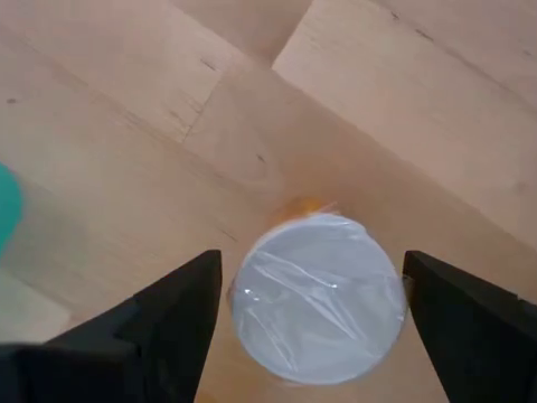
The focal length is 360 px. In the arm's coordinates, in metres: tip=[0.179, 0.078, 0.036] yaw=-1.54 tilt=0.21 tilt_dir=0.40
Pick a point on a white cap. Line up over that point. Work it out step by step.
White cap: at (317, 302)
Spot straight below the gripper: (319, 260)
Gap right in the picture ≈ -0.001 m
Gap up in the picture ≈ -0.005 m
Picture right, in the arm's axes = (cos(yaw), sin(yaw)) = (cos(-1.54), sin(-1.54)) = (0.031, -1.000)
Picture up, in the arm's axes = (-sin(yaw), cos(yaw)) = (1.000, 0.031)
Move = gap right * picture right + gap up * picture up = -0.001 * (0.031, -1.000) + (-0.005) * (1.000, 0.031) = (-0.005, 0.001) m
New position = tip + move = (0.179, 0.078) + (-0.005, 0.001) = (0.174, 0.079) m
Length of the move = sqrt((-0.005)^2 + 0.001^2) = 0.005 m
Lined up already (within 0.02 m)? 0.005 < 0.02, so yes
